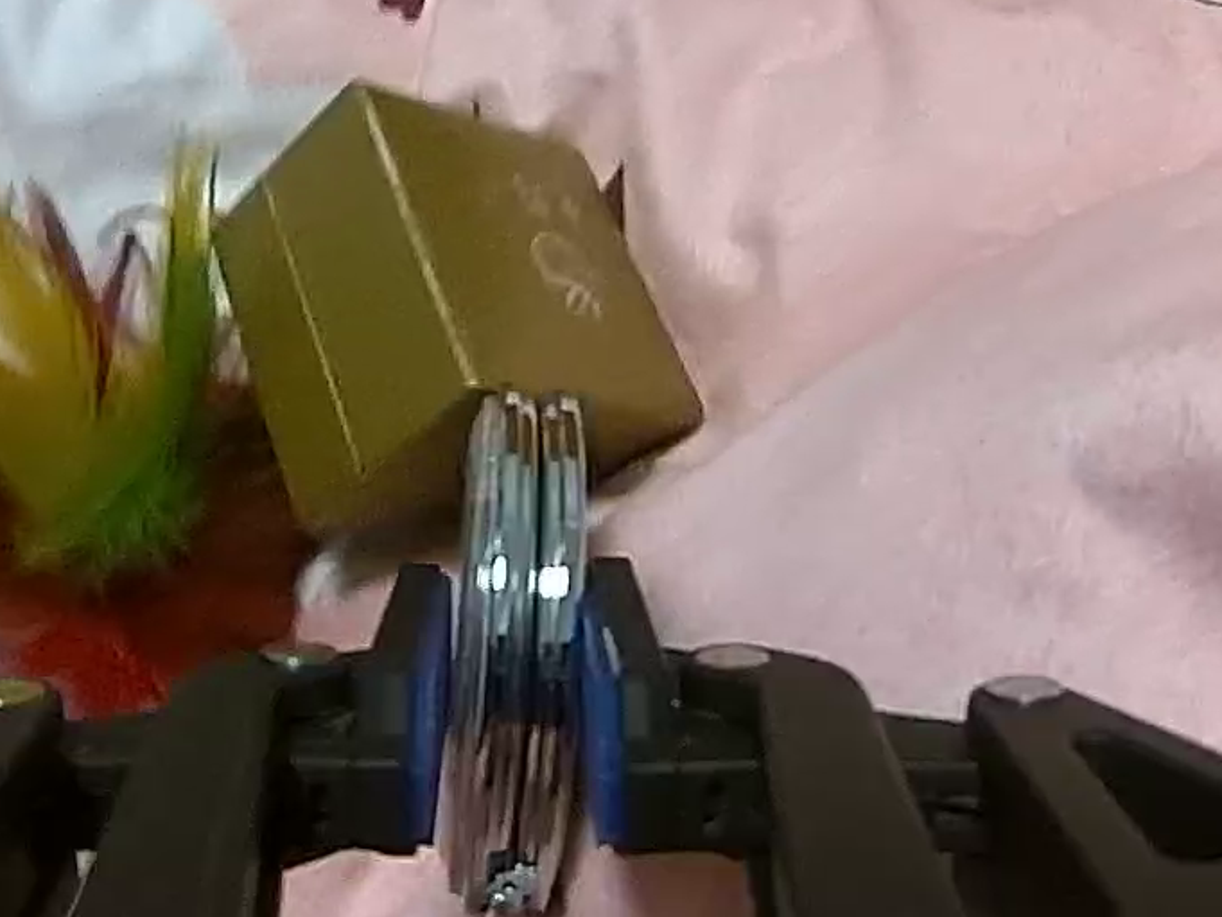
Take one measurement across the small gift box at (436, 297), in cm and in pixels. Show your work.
Real size ≈ 6.5 cm
Edge pixels: (248, 367), (623, 228)
Apparent size = √((623 - 248)² + (367 - 228)²) = 400 px
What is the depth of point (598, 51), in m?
0.257
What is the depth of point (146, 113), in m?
0.284
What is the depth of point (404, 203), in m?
0.190
